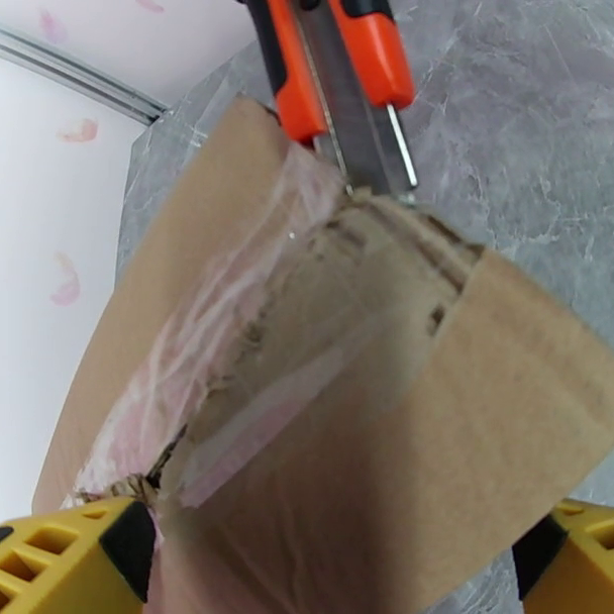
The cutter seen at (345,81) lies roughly 9.8 centimetres from the fingertips.
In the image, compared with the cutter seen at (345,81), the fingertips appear lower.
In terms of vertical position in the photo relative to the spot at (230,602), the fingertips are further up.
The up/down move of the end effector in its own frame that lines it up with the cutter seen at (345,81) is 9.2 centimetres up.
